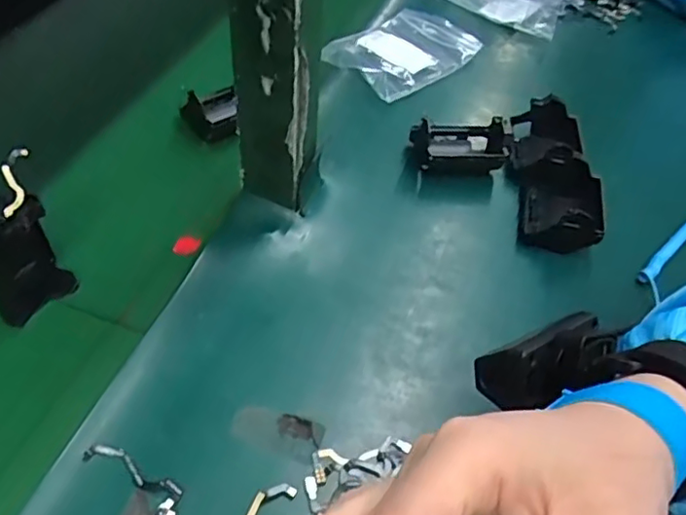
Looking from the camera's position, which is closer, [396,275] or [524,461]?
[524,461]

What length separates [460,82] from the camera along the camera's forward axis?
576mm

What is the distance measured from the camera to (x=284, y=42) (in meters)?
0.327

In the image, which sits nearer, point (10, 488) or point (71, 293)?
point (10, 488)

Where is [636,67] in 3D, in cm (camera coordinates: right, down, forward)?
(36.0, -23.2, 73.0)

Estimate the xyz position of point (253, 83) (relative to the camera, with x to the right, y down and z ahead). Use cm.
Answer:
(-5.3, -10.3, 35.6)

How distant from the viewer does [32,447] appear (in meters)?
0.339

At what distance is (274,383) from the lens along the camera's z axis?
1.136 ft

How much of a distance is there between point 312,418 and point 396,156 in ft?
0.798

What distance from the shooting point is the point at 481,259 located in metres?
0.431

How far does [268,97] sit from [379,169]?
0.145 m

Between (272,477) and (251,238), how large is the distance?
0.163 m

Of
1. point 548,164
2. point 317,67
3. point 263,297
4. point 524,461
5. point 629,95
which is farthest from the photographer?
point 629,95

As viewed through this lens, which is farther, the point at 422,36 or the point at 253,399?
the point at 422,36

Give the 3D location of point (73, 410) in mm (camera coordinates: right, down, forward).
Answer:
(-155, 88, 350)

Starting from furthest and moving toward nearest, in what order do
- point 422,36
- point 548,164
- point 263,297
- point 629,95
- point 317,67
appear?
1. point 629,95
2. point 422,36
3. point 317,67
4. point 548,164
5. point 263,297

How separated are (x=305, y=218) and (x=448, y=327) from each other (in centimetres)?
12.5

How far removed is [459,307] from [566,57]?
1.399 feet

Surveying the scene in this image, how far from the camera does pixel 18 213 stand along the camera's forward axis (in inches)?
13.20

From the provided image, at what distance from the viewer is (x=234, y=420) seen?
1.081 feet

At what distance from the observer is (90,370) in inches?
14.06

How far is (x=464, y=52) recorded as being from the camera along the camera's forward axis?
0.592 meters

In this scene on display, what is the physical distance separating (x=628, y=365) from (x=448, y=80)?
384 mm
